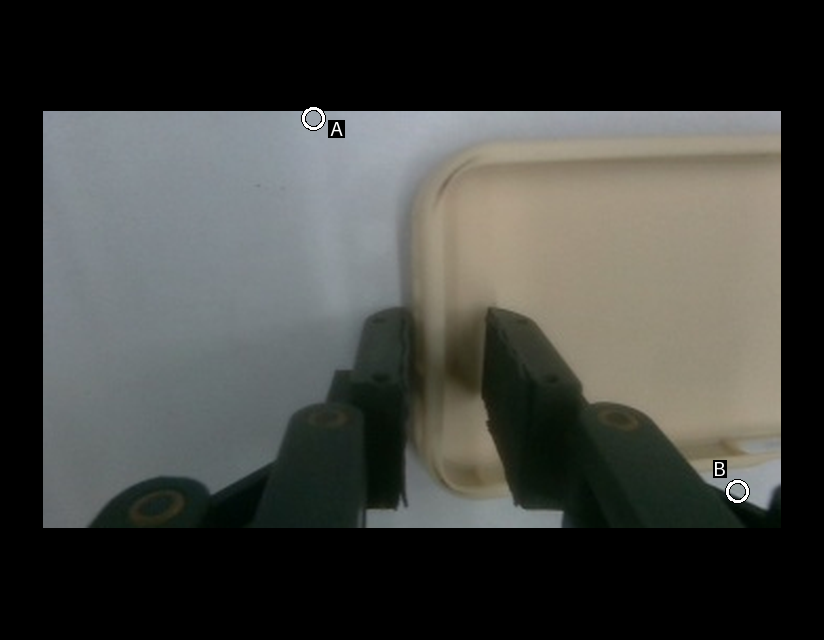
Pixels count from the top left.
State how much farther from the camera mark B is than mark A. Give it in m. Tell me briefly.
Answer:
By about 0.034 metres.
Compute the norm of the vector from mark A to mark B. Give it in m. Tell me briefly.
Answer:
That's roughly 0.144 metres.
